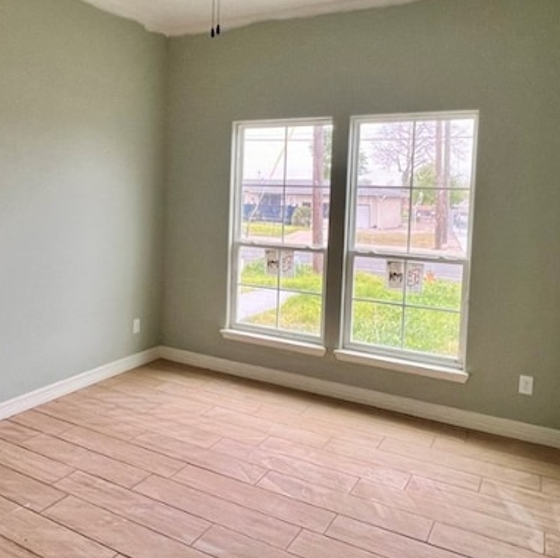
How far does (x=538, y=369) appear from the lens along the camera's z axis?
2.63 meters

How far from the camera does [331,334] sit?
10.8 ft

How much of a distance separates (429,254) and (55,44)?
2.79m

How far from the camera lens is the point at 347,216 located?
311 centimetres

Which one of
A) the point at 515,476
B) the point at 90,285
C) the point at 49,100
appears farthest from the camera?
the point at 90,285

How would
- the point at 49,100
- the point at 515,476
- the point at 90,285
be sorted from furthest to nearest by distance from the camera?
the point at 90,285 → the point at 49,100 → the point at 515,476

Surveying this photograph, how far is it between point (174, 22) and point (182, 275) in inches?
80.3

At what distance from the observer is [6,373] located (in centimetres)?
312

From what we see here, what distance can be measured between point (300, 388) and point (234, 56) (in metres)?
2.54

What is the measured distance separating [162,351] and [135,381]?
18.9 inches

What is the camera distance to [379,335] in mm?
3170

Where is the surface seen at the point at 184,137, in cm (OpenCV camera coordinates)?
(-77, -118, 370)

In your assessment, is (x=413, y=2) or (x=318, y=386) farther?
(x=318, y=386)

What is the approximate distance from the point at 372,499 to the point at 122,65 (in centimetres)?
325

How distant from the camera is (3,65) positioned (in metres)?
2.71

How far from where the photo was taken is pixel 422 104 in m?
2.69

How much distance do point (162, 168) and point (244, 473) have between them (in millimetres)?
2440

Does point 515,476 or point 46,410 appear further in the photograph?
point 46,410

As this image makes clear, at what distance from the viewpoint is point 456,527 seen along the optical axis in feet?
6.88

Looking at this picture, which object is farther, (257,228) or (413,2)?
(257,228)

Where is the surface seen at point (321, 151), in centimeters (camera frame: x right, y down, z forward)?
(30, -93, 318)

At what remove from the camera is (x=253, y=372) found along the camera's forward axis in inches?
145

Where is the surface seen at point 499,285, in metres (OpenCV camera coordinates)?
(1.34, 0.03, 2.67)
